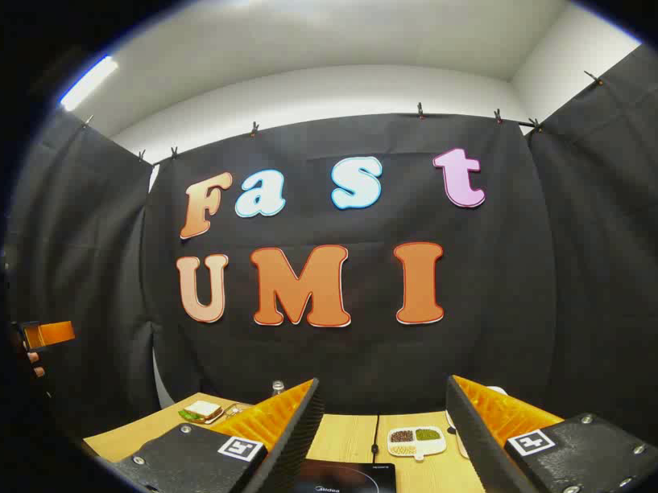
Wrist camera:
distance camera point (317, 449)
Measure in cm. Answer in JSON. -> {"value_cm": 49.8}
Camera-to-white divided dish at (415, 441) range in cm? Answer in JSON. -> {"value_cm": 47.0}
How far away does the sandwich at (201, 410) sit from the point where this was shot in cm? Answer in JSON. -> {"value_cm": 63.2}
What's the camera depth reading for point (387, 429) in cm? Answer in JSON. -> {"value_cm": 57.4}
